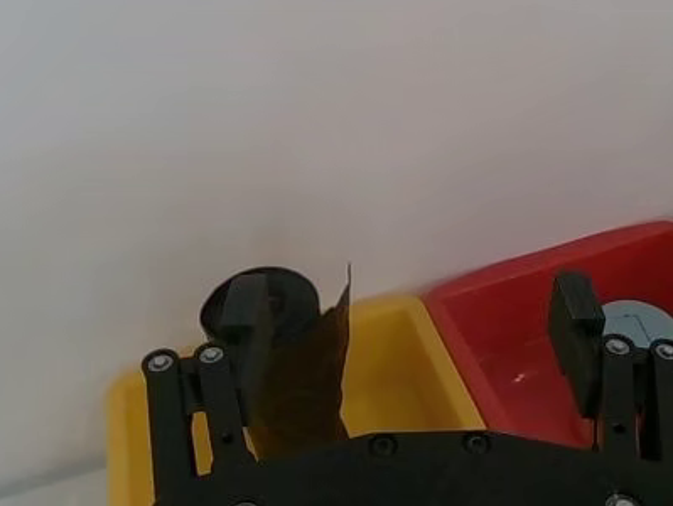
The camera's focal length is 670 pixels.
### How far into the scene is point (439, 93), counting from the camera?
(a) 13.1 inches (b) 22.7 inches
(a) 13.1 inches

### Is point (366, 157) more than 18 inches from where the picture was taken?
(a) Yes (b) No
(b) No

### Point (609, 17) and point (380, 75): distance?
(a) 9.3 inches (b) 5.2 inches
(b) 5.2 inches

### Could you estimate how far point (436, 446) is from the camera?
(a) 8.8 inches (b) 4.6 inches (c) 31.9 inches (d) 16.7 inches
(b) 4.6 inches

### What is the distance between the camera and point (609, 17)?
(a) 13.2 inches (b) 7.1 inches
(a) 13.2 inches

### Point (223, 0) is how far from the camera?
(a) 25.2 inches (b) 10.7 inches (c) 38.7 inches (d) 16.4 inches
(b) 10.7 inches

